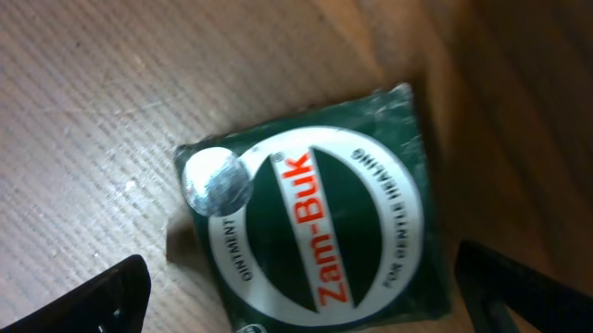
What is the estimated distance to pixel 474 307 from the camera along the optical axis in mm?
86

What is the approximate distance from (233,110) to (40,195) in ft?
0.24

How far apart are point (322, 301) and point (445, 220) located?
0.05m

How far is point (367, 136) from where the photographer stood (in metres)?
0.07

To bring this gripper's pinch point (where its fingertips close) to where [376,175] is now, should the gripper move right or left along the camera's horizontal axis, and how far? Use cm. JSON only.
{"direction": "right", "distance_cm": 2.1}

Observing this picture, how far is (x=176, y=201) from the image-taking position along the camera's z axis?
0.339ft

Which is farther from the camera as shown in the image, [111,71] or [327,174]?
[111,71]

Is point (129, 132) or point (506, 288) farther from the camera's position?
point (129, 132)

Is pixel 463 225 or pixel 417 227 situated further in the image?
pixel 463 225

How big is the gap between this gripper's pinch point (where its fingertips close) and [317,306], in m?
0.01

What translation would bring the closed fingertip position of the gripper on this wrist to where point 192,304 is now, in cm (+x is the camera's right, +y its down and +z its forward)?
(-3.7, 1.7, 1.5)

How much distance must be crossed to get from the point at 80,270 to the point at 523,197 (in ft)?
0.52

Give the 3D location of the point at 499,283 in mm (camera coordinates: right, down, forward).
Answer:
(51, 30, 74)

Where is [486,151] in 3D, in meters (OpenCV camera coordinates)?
(0.064, -0.005, 0.098)

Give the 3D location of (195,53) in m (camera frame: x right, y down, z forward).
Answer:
(-0.031, -0.036, 0.095)

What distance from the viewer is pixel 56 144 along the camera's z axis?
101 mm

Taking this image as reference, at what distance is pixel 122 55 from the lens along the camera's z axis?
0.10 meters

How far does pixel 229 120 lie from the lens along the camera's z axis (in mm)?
98

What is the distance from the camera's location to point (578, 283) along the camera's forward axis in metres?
0.10

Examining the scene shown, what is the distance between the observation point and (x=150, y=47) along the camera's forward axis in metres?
0.10

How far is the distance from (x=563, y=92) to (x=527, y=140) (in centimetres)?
1.8

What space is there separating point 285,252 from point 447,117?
0.218 ft

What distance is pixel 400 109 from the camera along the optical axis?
0.236 feet

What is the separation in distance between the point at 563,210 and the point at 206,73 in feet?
0.42
